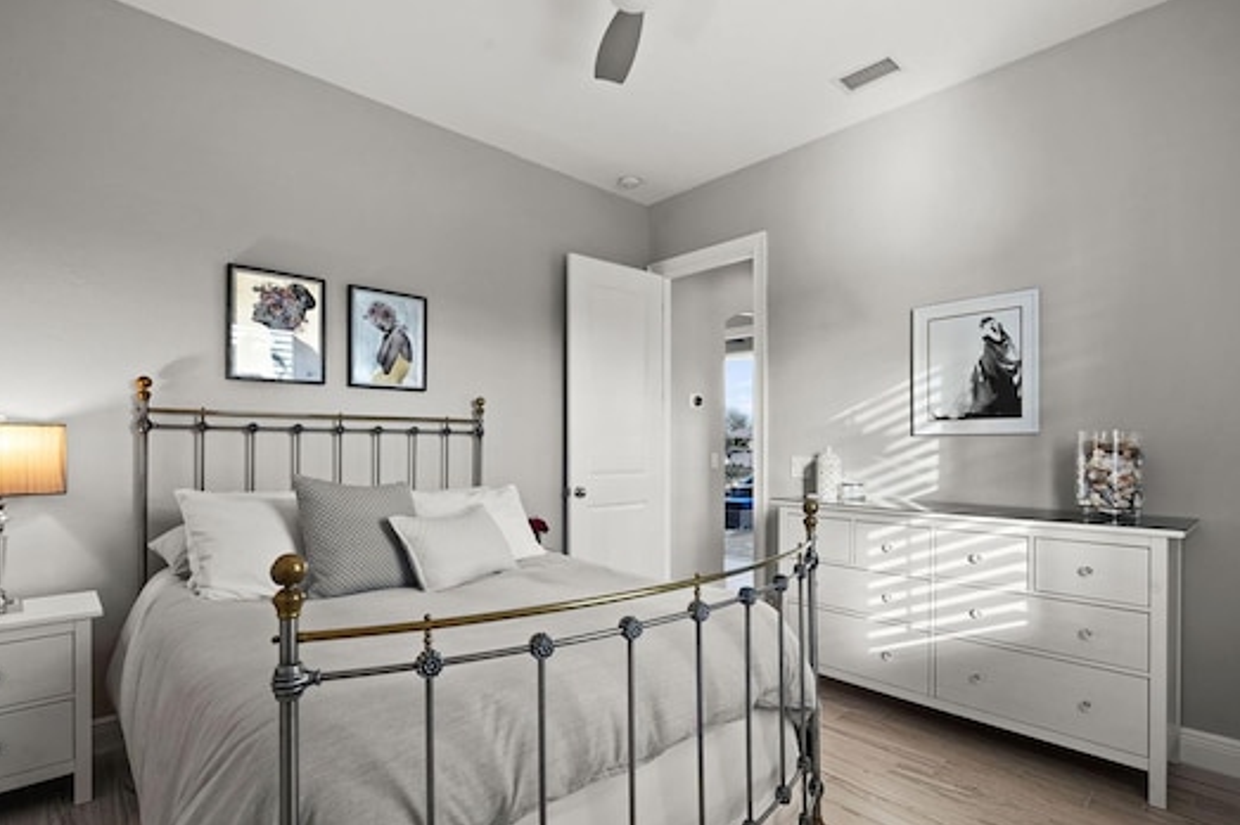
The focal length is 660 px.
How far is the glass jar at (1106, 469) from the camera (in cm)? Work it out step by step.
Endpoints: (1109, 430), (1109, 518)
True span ≈ 34.6 cm
Apparent span = 518 - 430 = 88 px
Depth = focal length · true span / apparent span = 660 · 34.6 / 88 = 259.5 cm
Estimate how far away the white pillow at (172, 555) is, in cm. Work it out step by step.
Endpoints: (180, 524), (180, 578)
True span ≈ 20.3 cm
Apparent span = 578 - 524 = 54 px
Depth = focal length · true span / apparent span = 660 · 20.3 / 54 = 248.1 cm
